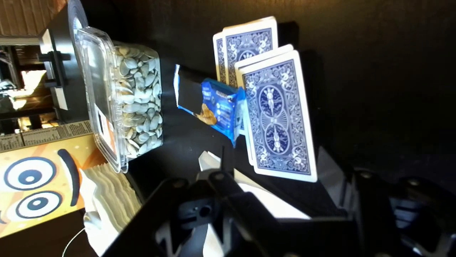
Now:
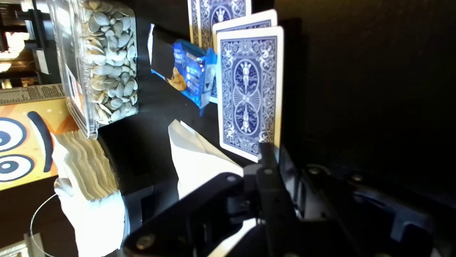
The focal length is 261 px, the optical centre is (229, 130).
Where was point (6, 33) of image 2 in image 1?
[22, 72]
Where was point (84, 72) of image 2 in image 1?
[117, 112]
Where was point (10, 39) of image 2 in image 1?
[26, 77]
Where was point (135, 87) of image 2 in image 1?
[160, 121]
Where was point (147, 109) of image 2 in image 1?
[171, 140]
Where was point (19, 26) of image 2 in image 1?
[34, 65]
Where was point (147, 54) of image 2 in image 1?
[172, 91]
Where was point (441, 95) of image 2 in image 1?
out of view
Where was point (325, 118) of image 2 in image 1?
[356, 146]
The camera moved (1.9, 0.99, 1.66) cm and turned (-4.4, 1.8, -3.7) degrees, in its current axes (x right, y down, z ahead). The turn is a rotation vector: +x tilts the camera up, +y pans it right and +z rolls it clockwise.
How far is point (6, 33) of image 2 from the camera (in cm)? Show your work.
Same point in image 1: (22, 72)
Lens distortion: small
With the camera's turn undone = (22, 72) rotated by (4.4, -1.8, 3.7) degrees = (8, 34)
Parallax in x = 8 - 6 = 2 px, too small to triangulate
Estimated depth ≈ 436.6 cm
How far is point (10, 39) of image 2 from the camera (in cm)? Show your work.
Same point in image 1: (26, 77)
Lens distortion: small
With the camera's turn undone = (26, 77) rotated by (4.4, -1.8, 3.7) degrees = (13, 40)
Parallax in x = 13 - 10 = 3 px, too small to triangulate
Estimated depth ≈ 442.4 cm
